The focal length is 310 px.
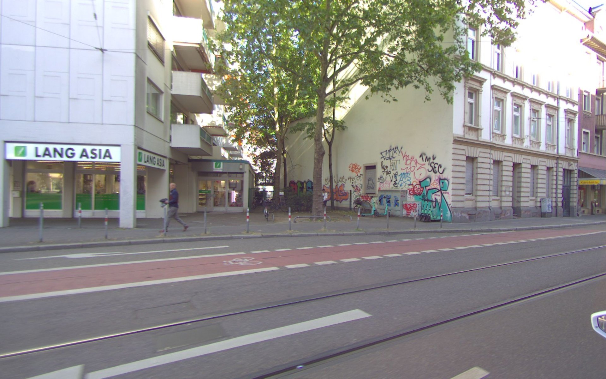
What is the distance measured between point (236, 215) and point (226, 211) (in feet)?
12.3

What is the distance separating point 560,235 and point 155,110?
18.5 meters

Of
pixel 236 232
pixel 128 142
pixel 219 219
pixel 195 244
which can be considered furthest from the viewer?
pixel 219 219

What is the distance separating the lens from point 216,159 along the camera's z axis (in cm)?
2098

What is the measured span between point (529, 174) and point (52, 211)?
2940 cm

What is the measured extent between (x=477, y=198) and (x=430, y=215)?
3656 mm

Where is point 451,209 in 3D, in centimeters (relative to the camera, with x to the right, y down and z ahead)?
(780, 89, 1662)

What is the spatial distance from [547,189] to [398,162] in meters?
12.6

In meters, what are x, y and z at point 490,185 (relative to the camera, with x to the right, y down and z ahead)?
(11.55, -0.38, 19.35)

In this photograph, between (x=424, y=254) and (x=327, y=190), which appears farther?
(x=327, y=190)

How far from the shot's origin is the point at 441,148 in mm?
17067

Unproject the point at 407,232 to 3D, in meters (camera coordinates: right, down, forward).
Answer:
(4.23, 1.62, 12.81)

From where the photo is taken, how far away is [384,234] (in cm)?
1187

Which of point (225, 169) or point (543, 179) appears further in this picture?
point (543, 179)

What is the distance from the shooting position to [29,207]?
15720 millimetres

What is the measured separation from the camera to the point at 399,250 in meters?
8.18

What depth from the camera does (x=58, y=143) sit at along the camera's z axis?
473 inches

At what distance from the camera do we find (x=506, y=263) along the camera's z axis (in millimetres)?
6868

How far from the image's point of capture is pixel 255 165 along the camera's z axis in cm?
3665

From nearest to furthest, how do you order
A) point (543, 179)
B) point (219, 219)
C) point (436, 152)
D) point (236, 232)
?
point (236, 232), point (219, 219), point (436, 152), point (543, 179)

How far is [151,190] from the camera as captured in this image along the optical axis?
54.0 feet

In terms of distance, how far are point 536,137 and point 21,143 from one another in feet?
94.3

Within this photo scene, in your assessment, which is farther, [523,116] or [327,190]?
[327,190]
